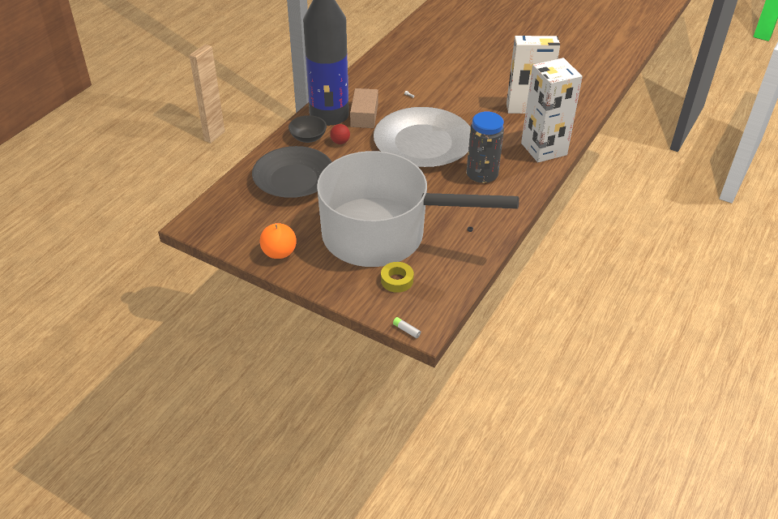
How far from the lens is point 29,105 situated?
10.338 feet

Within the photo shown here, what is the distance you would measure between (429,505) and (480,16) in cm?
125.0

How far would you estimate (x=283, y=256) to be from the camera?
1.556 m

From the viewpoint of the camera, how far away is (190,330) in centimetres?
248.5

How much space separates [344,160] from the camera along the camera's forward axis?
1619mm

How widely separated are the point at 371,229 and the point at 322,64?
458 millimetres

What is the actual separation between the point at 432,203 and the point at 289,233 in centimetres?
26.4

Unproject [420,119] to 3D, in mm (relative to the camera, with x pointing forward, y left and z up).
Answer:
(1884, -69, 308)

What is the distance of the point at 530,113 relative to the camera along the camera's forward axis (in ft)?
5.792

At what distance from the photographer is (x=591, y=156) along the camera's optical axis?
309.3 cm

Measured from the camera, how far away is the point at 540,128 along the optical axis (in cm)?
173.9

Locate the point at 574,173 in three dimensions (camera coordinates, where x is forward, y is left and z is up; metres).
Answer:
(3.019, -0.654, 0.302)

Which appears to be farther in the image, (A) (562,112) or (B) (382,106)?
(B) (382,106)

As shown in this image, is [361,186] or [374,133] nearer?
[361,186]

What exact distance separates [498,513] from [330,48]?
1165mm

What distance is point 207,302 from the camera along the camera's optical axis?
2563mm

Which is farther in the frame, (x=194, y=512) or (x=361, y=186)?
(x=194, y=512)
